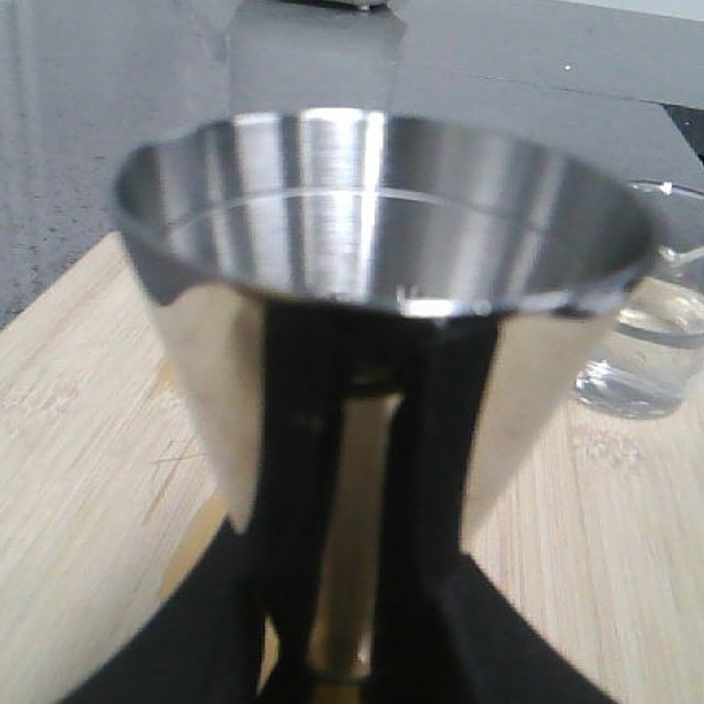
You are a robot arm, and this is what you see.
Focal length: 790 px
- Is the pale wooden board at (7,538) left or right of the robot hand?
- Left
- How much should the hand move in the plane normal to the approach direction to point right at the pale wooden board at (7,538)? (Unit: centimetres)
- Left 7.2 cm, then down 3.3 cm
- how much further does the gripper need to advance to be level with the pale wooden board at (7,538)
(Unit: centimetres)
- Around 5.5 cm
